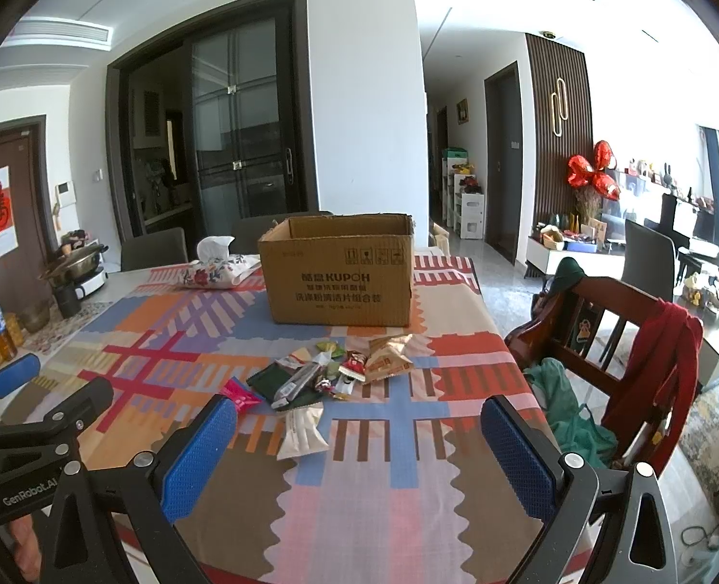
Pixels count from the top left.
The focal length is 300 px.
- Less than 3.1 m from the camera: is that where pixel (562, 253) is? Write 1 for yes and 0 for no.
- 1
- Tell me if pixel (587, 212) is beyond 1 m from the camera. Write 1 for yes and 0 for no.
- 1
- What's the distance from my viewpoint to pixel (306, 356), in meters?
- 0.4 m
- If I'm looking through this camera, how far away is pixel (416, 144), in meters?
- 1.4 m
